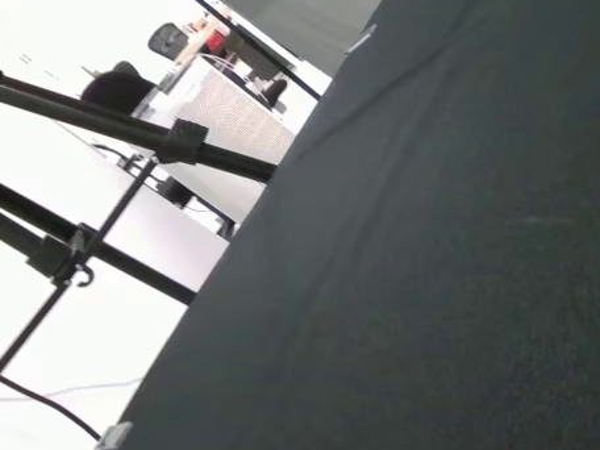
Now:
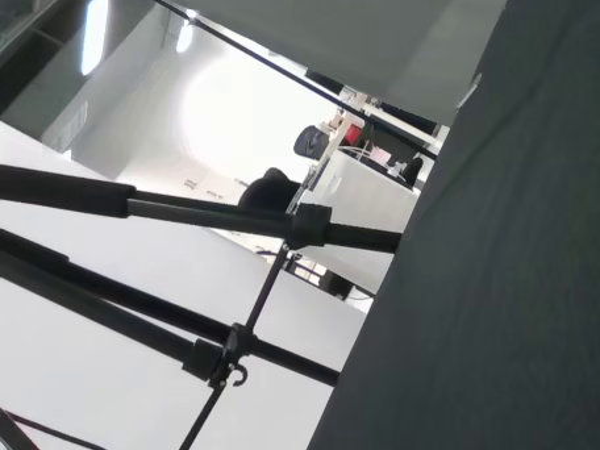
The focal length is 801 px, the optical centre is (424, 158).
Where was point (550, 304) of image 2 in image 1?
[430, 266]
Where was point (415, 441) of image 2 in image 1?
[282, 366]
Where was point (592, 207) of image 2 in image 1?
[479, 187]
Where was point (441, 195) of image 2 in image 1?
[323, 138]
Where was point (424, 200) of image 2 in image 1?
[303, 139]
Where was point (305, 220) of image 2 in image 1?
[181, 137]
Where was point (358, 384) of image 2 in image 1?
[219, 305]
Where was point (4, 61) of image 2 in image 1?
out of view
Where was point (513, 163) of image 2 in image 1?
[404, 126]
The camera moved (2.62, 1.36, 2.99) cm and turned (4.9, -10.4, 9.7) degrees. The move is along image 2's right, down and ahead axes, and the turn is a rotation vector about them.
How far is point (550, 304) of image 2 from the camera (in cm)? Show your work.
In image 1: (430, 266)
Lens distortion: small
With the camera's turn undone = (430, 266) rotated by (-4.9, 10.4, -9.7) degrees = (603, 324)
Disparity in x = 603 − 550 = 53 px
Pixels from centre = 603 − 424 = 179 px
Depth = (focal length × move right − pixels from centre × move ahead) ÷ disparity = (801 × 2.62 − 179 × 2.99) ÷ 53 = (2098.62 − 535.21) ÷ 53 = 1563.41 ÷ 53 = 29.5 cm
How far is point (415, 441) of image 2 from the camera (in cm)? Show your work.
In image 1: (282, 366)
Lens distortion: small
With the camera's turn undone = (282, 366) rotated by (-4.9, 10.4, -9.7) degrees = (470, 447)
Disparity in x = 470 − 415 = 55 px
Pixels from centre = 470 − 424 = 46 px
Depth = (focal length × move right − pixels from centre × move ahead) ÷ disparity = (801 × 2.62 − 46 × 2.99) ÷ 55 = (2098.62 − 137.54) ÷ 55 = 1961.08 ÷ 55 = 35.7 cm
